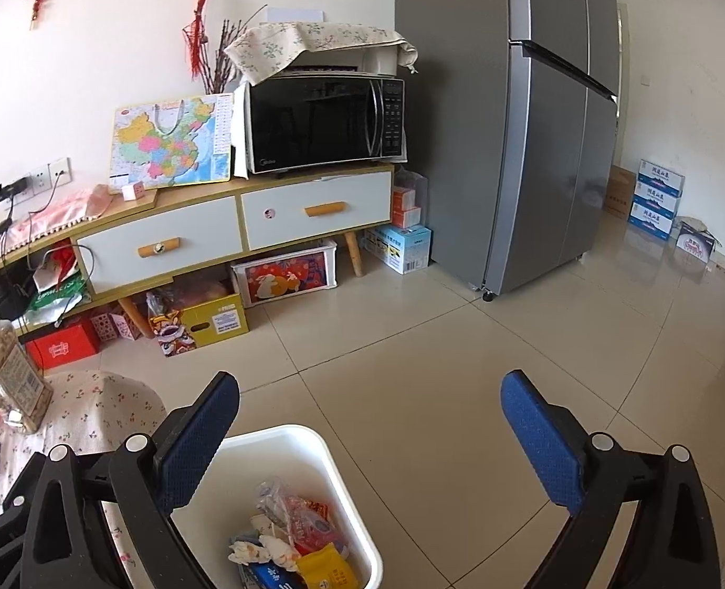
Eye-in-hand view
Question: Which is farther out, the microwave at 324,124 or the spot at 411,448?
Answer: the microwave at 324,124

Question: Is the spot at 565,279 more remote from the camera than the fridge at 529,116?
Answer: yes

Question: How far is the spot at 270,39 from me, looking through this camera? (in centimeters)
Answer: approximately 56.1 centimetres

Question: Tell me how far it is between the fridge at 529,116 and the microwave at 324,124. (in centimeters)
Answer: approximately 54.5 centimetres

